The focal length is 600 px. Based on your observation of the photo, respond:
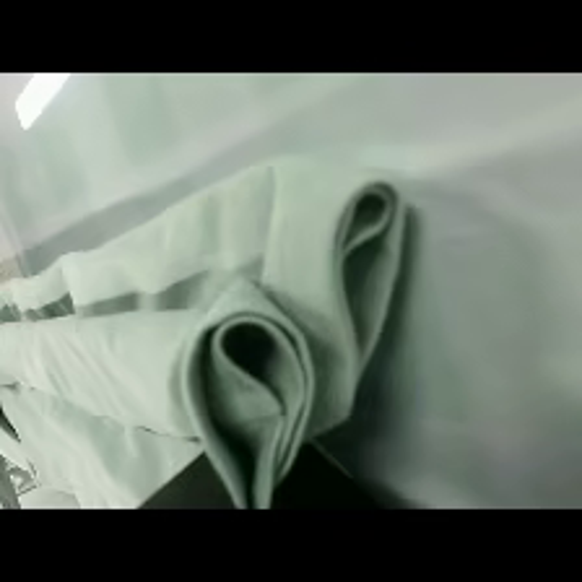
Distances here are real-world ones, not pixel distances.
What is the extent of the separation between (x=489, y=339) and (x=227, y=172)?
0.085 meters

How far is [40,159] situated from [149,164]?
0.333ft

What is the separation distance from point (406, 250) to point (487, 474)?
0.052 meters

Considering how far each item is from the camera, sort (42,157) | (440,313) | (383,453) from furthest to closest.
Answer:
(42,157), (383,453), (440,313)

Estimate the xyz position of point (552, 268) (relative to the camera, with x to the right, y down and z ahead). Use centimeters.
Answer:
(5.2, -0.9, 10.3)

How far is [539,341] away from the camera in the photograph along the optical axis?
0.110 metres

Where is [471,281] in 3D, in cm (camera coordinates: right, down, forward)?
(4.3, -0.8, 11.7)

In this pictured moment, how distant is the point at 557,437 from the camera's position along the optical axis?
11.4 cm

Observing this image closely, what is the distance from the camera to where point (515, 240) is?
0.348 ft

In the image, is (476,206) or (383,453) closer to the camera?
(476,206)

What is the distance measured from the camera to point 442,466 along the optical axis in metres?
0.141

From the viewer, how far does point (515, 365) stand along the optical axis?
116 mm

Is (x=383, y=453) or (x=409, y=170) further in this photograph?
(x=383, y=453)

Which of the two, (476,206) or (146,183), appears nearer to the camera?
(476,206)

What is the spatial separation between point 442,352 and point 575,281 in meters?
0.034

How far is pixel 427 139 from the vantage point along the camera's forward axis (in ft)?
0.370

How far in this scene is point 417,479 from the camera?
0.149 meters

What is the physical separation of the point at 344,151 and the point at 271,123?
24 millimetres

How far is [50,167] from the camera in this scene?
0.268m

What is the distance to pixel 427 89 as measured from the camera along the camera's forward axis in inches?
4.30

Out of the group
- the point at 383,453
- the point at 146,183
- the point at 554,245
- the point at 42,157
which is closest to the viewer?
the point at 554,245

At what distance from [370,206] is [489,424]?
0.053 metres

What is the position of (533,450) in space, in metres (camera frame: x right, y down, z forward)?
(0.056, 0.025, 0.120)
